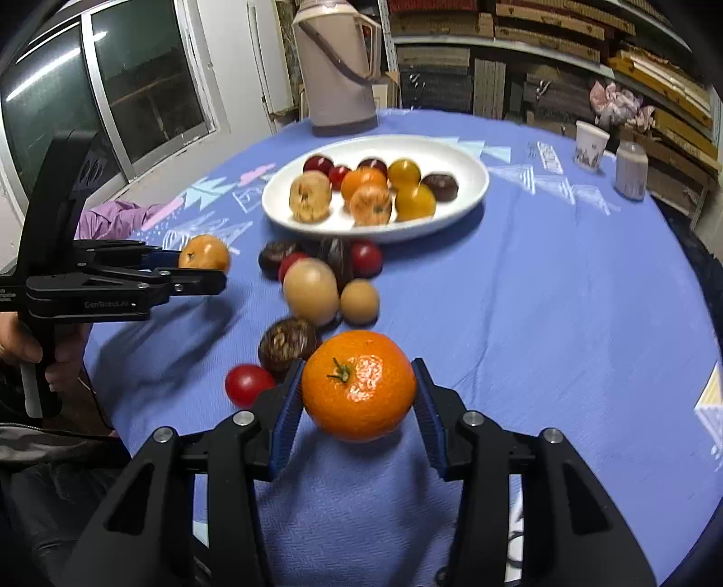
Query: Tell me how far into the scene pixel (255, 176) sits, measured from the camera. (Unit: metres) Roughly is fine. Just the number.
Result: 0.43
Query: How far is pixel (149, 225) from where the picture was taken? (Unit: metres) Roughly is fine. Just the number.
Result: 0.37
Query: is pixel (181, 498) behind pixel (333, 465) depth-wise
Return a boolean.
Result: false
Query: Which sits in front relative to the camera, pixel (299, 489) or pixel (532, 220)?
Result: pixel (299, 489)
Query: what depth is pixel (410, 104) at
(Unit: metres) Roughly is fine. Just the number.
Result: 1.23
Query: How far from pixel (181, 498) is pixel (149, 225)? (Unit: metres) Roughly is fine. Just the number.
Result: 0.49
